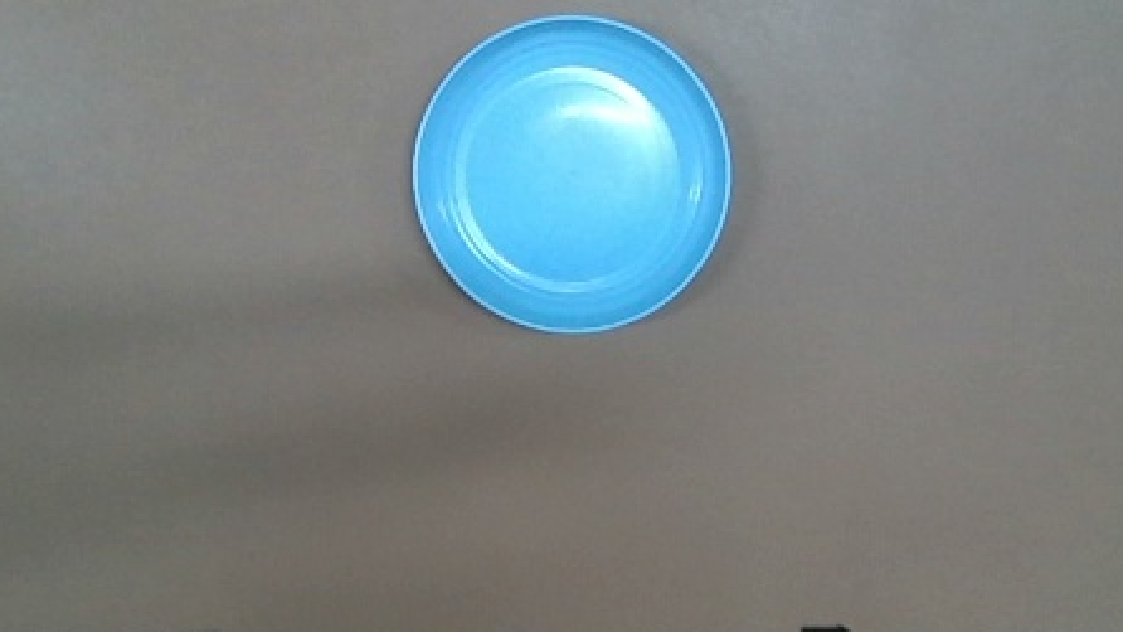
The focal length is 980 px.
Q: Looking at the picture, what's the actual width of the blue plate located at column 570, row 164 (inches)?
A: Approximately 7.8 in.
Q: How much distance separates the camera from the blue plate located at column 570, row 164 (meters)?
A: Its depth is about 0.622 m.
